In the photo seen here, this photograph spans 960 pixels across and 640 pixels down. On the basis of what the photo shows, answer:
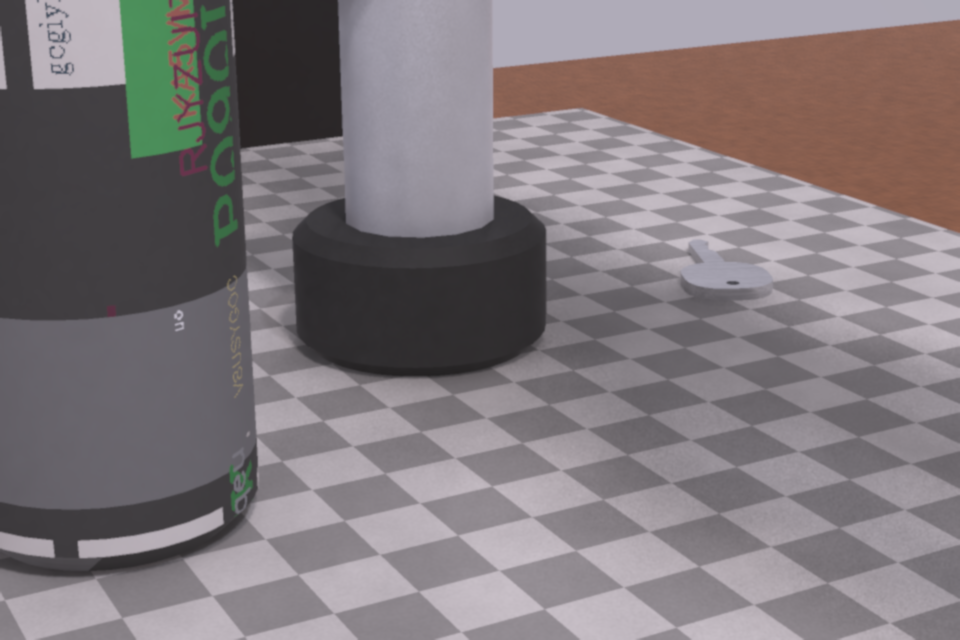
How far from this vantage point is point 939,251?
53.5 cm

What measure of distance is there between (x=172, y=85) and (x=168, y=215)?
0.080 feet

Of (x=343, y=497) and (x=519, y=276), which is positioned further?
(x=519, y=276)

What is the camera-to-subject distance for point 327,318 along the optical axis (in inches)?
16.95

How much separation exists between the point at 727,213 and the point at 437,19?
0.656 feet

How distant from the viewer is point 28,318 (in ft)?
1.000

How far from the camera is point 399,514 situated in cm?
35.2

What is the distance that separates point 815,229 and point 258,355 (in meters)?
0.213

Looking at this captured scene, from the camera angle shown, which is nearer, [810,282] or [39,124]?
[39,124]

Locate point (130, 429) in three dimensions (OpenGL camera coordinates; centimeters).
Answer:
(-6.7, -2.1, -31.4)

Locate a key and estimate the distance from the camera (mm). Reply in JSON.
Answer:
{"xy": [723, 277], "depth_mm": 497}

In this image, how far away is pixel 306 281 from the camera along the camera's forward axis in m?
0.435

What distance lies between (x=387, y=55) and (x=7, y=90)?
14.0 cm

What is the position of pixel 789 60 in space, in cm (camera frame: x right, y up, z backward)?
(105.7, 88.6, -559.5)

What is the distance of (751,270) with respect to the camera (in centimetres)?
50.4

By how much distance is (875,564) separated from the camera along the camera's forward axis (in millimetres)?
328

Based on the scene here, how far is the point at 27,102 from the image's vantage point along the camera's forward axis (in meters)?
0.291

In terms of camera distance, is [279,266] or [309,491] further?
[279,266]
